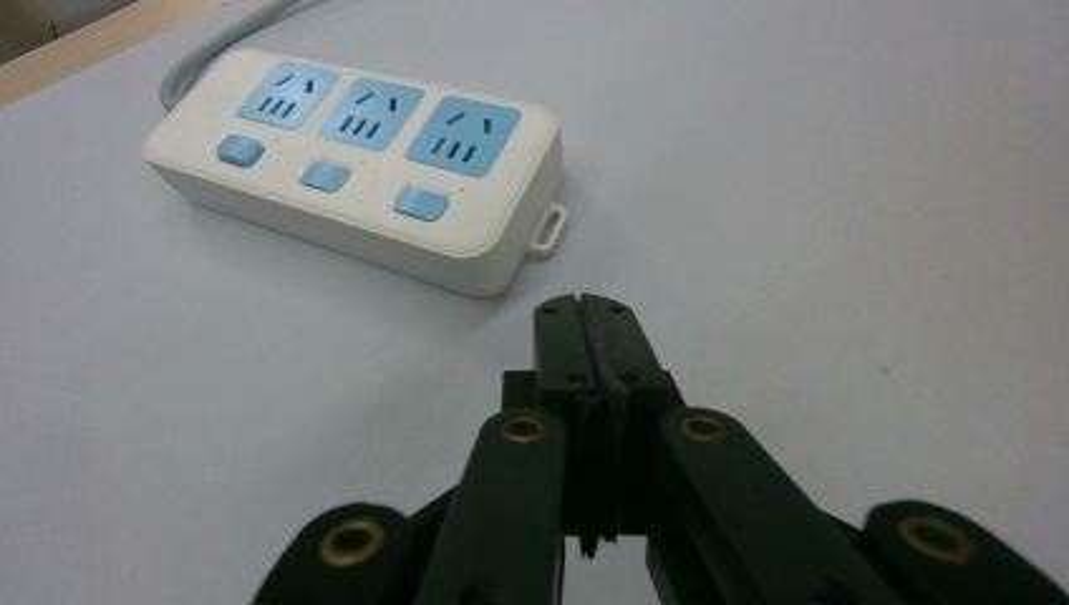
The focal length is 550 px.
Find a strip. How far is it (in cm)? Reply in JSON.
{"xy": [366, 152], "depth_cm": 20.3}
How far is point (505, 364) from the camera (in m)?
0.188
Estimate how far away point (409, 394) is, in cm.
18.7
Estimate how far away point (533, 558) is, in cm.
5.2
